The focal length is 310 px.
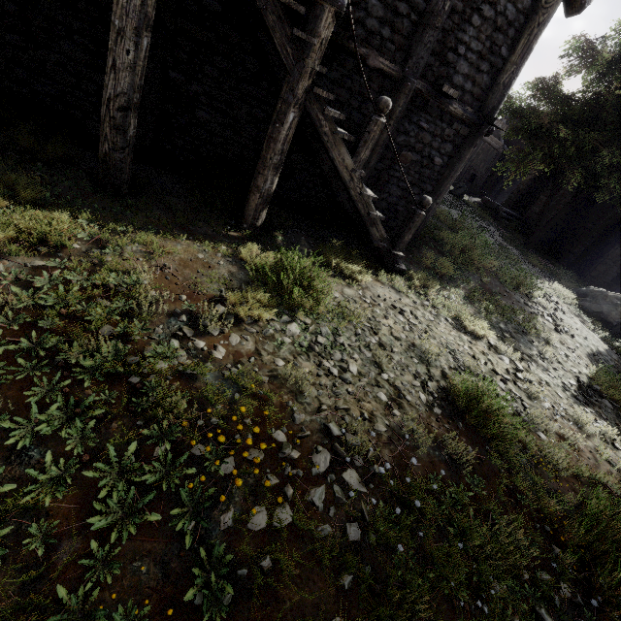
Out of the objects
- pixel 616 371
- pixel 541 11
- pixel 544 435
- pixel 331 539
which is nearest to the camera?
pixel 331 539

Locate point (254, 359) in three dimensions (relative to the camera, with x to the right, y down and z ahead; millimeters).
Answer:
(-666, 585, 3705)

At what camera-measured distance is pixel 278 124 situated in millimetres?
5195

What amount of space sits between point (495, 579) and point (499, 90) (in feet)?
31.2

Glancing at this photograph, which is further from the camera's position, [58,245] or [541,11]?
[541,11]

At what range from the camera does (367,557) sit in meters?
2.55

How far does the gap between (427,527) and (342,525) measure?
895 millimetres

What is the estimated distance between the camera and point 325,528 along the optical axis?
2.55 m

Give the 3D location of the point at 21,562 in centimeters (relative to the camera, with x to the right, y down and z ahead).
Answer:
(-166, 145, 179)

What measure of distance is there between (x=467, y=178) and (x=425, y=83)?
3343 cm

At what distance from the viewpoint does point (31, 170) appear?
4.92 meters

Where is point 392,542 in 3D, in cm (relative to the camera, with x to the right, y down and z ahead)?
(70, 198, 264)

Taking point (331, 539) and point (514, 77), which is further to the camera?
point (514, 77)

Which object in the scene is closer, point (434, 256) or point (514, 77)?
point (514, 77)

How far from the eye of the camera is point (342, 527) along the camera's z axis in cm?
265

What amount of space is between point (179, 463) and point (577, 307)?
1532cm

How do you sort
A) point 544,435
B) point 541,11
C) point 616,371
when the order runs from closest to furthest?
point 544,435 → point 541,11 → point 616,371

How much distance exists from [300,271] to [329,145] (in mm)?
2505

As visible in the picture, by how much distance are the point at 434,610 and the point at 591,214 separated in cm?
2688

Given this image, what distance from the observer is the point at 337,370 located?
4.10m

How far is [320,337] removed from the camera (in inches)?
177

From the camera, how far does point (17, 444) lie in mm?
2141

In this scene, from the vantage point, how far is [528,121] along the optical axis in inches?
561
